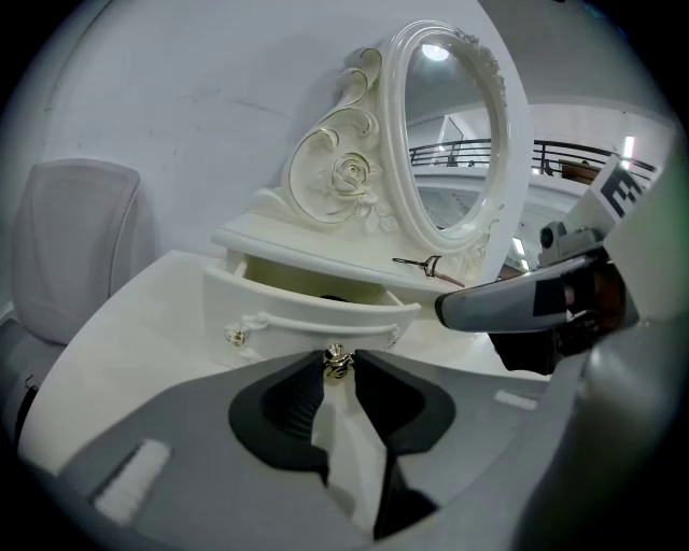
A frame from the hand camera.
* **camera-to-surface at (x=329, y=198) distance (inches):** 9
* **viewer distance to the white vanity drawer at pixel (x=313, y=306) (inches):** 4
* **the surface at (x=363, y=228) depth (inches):** 11
* **dist the surface at (x=329, y=198) to the surface at (x=221, y=194) (inches):** 7
* **the surface at (x=464, y=186) range from camera (inches):** 104
* **depth of the surface at (x=221, y=194) (inches):** 8
